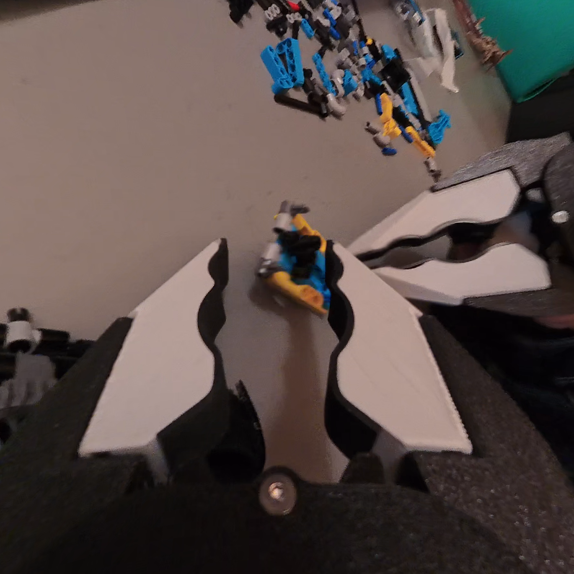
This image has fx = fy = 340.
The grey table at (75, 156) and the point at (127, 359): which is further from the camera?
The grey table at (75, 156), I'd say.
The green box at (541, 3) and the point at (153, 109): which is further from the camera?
The green box at (541, 3), I'd say.
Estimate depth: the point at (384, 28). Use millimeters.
422 millimeters from the camera.
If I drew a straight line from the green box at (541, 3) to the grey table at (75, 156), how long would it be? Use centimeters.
My estimate is 135.6 centimeters.
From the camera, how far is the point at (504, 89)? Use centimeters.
Roughly 105.4 centimeters from the viewpoint.
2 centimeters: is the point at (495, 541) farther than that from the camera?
yes
